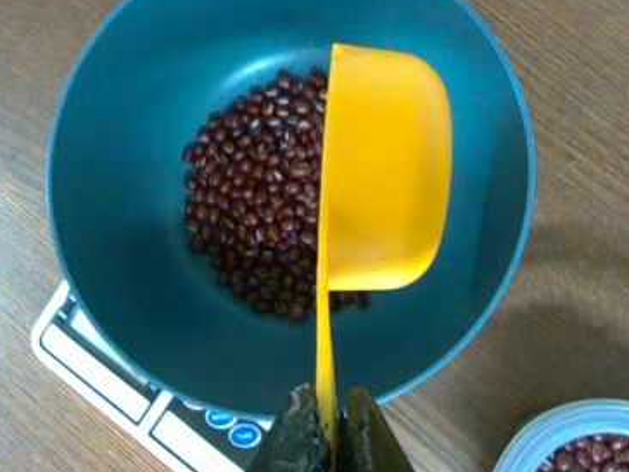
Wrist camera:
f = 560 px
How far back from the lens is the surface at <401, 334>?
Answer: 21.5 centimetres.
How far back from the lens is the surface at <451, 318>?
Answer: 19.5 centimetres.
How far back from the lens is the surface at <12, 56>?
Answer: 31.8 centimetres.
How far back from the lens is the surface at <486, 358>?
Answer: 27.8 centimetres.
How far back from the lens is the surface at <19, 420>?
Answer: 30.8 centimetres.
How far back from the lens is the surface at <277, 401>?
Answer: 19.6 centimetres.
